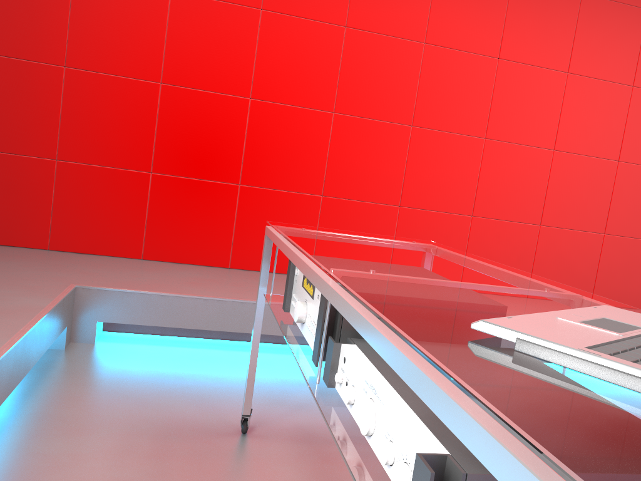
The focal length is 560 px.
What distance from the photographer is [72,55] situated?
2.98 meters

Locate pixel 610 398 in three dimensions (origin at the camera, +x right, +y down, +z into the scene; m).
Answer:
(0.23, 0.13, 0.45)

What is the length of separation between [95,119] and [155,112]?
0.32 m

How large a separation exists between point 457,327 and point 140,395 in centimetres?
162

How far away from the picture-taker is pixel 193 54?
3104 millimetres

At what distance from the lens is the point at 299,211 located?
11.0ft

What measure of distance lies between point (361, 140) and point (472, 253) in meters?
1.05

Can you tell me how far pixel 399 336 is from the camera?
22.1 inches

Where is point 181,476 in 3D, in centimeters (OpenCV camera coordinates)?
(-37, 63, 149)

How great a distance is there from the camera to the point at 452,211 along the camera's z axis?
3.55 m

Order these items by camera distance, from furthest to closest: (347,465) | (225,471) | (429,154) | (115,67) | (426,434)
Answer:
1. (429,154)
2. (115,67)
3. (225,471)
4. (347,465)
5. (426,434)

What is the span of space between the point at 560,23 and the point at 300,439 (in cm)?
311

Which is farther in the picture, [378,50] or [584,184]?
[584,184]

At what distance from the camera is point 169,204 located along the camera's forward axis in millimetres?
3184

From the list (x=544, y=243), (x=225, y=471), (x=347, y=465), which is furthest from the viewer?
(x=544, y=243)

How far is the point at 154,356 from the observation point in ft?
7.77

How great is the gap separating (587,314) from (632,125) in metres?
3.62

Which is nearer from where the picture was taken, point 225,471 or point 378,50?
point 225,471

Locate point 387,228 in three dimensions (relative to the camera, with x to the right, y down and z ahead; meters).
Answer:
(0.42, -0.07, 3.48)

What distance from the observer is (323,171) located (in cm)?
334

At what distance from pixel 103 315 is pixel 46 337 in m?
0.46

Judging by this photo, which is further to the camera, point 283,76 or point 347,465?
point 283,76

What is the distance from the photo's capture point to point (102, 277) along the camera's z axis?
2.61 metres
